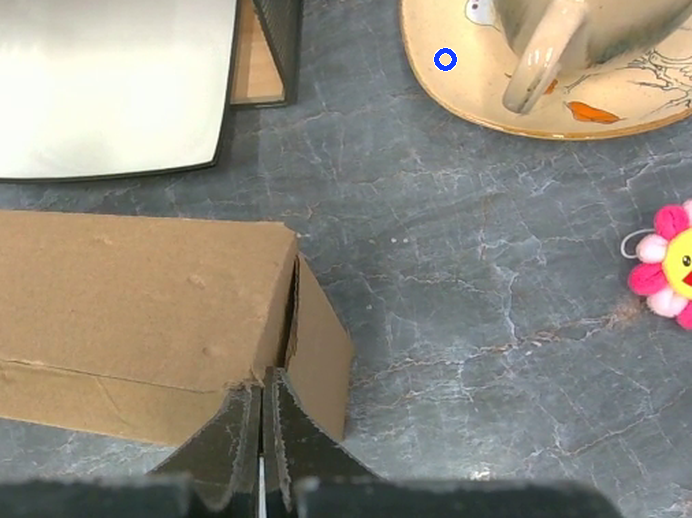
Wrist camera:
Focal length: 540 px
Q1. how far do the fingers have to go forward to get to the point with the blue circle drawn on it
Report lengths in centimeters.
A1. 24.9

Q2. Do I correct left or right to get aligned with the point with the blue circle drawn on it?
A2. right

